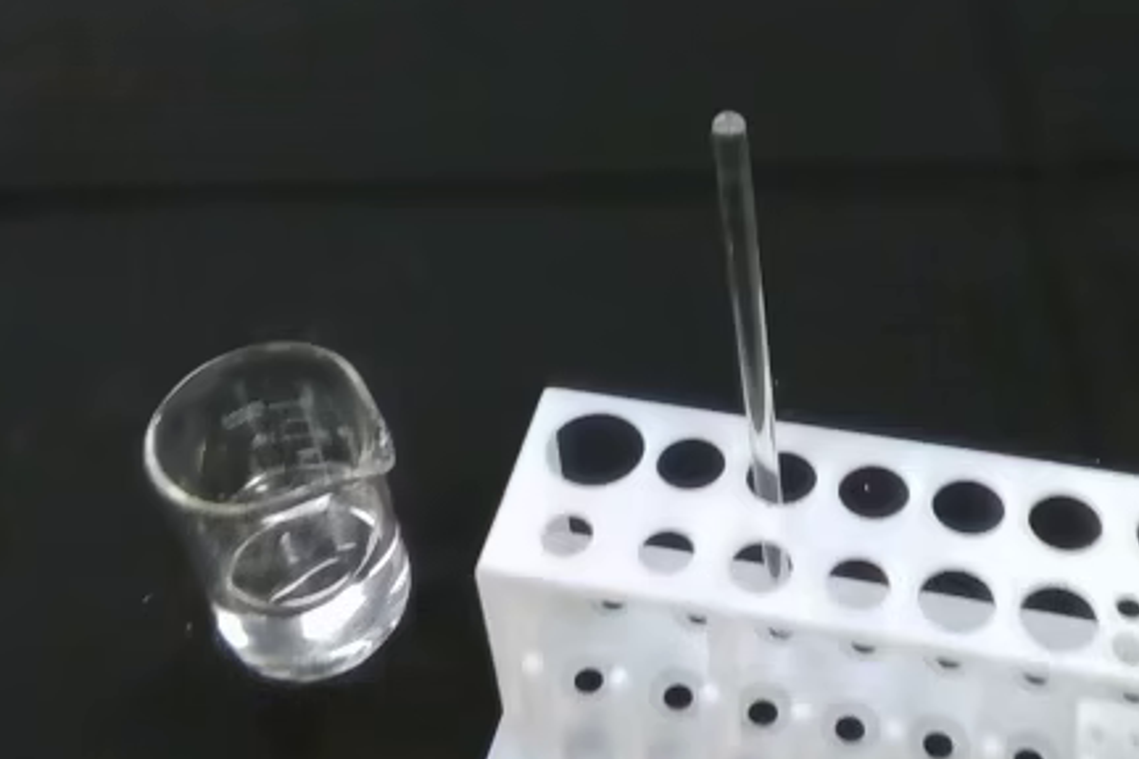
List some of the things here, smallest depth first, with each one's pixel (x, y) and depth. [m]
glass stirring rod: [731, 154], 0.369 m
glass beaker: [272, 462], 0.553 m

